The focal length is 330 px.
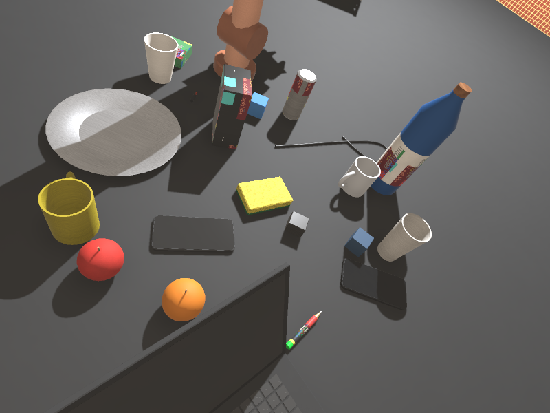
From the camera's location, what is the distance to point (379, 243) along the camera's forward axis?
2.556 feet

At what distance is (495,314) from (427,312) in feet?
0.626

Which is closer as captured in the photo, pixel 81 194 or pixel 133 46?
pixel 81 194

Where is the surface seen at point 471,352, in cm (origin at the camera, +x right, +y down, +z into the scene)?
(40.6, 30.2, 68.4)

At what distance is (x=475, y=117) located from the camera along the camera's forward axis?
4.310 ft

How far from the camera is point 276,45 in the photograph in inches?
45.63

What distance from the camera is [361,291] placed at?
0.678 m

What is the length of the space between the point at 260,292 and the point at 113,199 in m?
0.381

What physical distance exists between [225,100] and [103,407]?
56.0 centimetres

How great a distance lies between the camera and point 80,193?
564mm

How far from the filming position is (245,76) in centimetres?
71.9

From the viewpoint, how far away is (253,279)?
0.630 metres

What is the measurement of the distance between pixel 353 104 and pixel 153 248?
2.620ft

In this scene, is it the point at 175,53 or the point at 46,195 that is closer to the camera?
the point at 46,195

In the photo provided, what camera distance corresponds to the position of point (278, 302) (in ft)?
1.536

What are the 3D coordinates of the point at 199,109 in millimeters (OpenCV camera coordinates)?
(-195, -251, 855)

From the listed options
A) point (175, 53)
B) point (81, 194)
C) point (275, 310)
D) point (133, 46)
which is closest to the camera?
point (275, 310)
